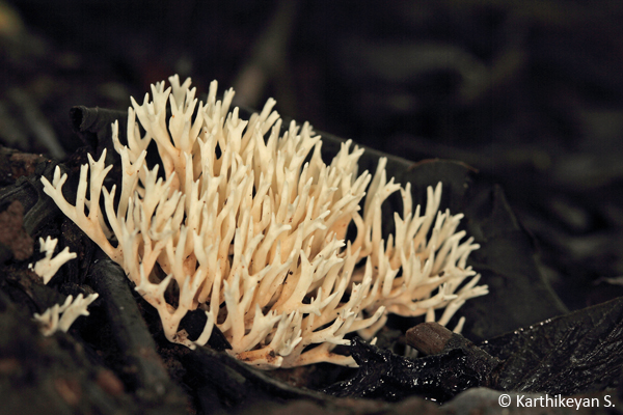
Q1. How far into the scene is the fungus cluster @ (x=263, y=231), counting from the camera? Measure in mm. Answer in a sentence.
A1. In this image, the depth of the fungus cluster @ (x=263, y=231) is roughly 120 millimetres.

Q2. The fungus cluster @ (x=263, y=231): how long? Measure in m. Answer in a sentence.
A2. The longest side of the fungus cluster @ (x=263, y=231) is approximately 0.070 metres.

